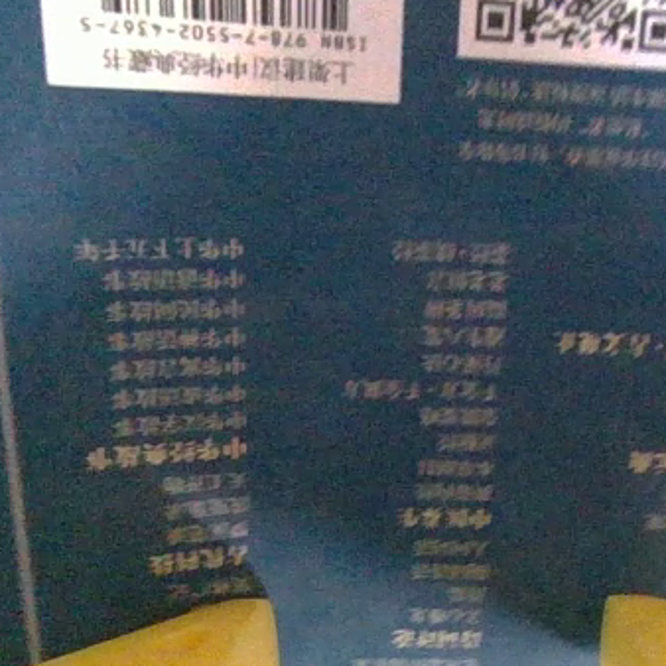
**Guess how far the blue book near (442,270) is from the lens. (Unit: centimetres) Round it.**
8 centimetres

